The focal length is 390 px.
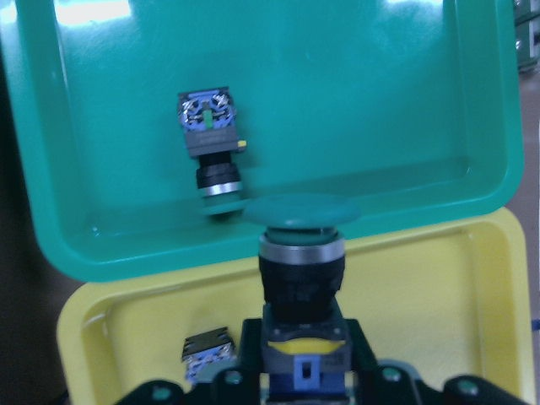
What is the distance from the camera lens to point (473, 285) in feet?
1.044

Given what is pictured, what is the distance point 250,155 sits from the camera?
278mm

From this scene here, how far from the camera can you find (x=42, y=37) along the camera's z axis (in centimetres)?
23.9

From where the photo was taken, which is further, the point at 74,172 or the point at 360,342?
the point at 74,172

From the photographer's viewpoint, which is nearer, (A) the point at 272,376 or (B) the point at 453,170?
(A) the point at 272,376

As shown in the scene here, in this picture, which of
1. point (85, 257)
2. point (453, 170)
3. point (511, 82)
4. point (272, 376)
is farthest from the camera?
point (453, 170)

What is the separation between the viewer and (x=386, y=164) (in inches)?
11.61

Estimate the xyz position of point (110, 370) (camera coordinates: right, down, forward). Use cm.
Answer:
(-11.4, 11.9, 26.9)

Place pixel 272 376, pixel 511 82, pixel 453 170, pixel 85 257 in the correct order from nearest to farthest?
pixel 272 376 < pixel 85 257 < pixel 511 82 < pixel 453 170

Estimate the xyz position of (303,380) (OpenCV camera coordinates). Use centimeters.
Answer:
(0.8, 5.4, 11.7)

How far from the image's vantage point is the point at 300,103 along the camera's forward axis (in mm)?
280

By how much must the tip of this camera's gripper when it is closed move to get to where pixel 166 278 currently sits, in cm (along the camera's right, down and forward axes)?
(-8.1, -1.0, 9.1)

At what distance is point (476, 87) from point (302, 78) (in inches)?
5.13

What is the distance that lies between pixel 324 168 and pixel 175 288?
139mm

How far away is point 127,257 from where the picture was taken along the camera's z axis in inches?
9.62

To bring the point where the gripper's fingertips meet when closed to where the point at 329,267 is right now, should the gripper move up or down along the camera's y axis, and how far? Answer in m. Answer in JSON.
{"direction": "up", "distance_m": 0.039}

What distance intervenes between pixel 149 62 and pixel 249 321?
196 millimetres

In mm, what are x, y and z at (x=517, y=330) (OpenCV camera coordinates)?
(187, 101, 298)

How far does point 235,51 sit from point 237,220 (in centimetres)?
11.7

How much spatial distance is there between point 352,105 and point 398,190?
0.074 metres

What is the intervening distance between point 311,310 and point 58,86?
22.3cm

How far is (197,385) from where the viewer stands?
107 millimetres

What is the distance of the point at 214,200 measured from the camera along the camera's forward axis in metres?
0.252

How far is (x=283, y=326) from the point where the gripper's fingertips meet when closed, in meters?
0.040

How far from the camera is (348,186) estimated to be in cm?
29.2

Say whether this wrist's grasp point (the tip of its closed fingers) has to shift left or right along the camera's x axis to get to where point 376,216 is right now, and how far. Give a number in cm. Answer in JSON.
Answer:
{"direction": "right", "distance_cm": 5.9}

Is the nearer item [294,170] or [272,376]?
[272,376]
